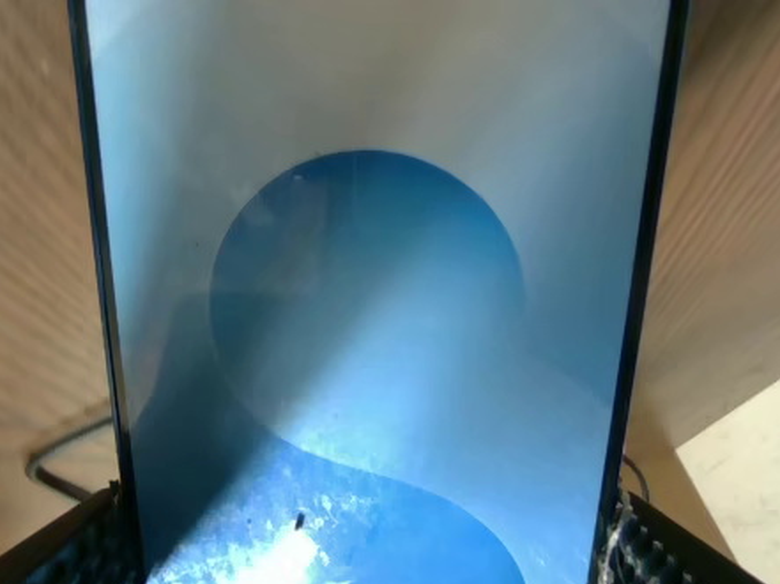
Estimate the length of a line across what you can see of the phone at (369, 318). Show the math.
True span ≈ 7.5 cm
Endpoints: (105, 318), (641, 318)
Apparent span = 641 - 105 = 536 px
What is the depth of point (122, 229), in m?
0.077
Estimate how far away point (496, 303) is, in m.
0.078
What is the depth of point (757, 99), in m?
0.166
